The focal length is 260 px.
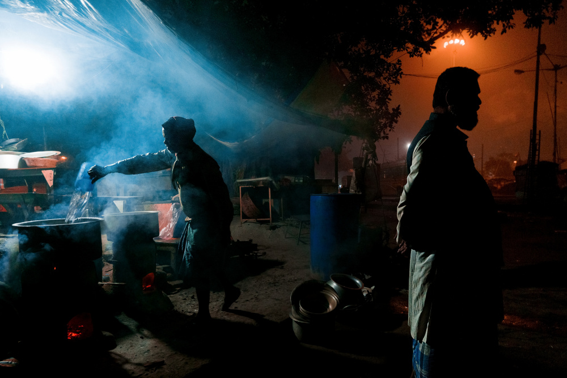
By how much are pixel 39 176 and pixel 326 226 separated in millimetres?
7847

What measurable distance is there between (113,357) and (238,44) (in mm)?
7220

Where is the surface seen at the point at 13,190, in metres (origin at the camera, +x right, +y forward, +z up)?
(-7.64, 7.46, -0.05)

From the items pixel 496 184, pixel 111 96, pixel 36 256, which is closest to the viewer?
pixel 36 256

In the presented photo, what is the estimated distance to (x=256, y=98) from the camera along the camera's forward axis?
19.0 feet

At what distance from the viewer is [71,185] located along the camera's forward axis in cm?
730

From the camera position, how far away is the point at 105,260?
5.82m

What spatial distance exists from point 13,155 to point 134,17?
484 cm

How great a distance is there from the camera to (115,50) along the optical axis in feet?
18.7

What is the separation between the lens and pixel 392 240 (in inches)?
346

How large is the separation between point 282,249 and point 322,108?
5140mm

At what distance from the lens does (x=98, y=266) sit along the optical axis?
12.1 feet

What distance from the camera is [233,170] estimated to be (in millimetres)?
12828

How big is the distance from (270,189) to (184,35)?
621cm

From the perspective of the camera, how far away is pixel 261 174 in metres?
13.3

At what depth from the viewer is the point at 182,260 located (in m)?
3.44

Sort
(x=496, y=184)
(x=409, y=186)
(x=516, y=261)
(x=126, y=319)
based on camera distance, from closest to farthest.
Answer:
(x=409, y=186) → (x=126, y=319) → (x=516, y=261) → (x=496, y=184)

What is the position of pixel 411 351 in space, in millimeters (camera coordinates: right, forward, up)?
(1412, 2902, -1790)

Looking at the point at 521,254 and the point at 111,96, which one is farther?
the point at 111,96

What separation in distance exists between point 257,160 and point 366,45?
7048 millimetres

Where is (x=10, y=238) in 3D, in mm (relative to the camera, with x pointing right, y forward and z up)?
(-3415, 3301, -624)

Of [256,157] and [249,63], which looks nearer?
[249,63]
